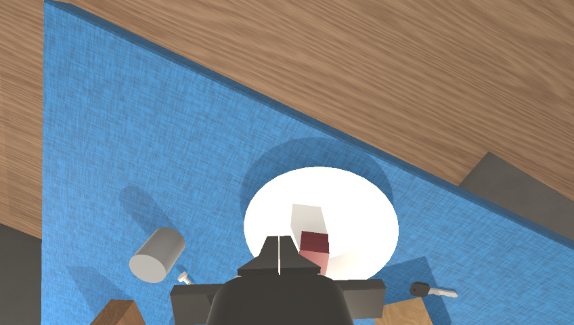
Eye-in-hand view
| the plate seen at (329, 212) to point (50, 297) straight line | 441 mm |
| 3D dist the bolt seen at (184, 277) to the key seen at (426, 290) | 291 mm |
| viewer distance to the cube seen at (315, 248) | 252 mm |
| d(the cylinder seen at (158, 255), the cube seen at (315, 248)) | 163 mm |
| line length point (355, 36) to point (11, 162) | 1524 mm |
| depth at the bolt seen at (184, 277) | 317 mm |
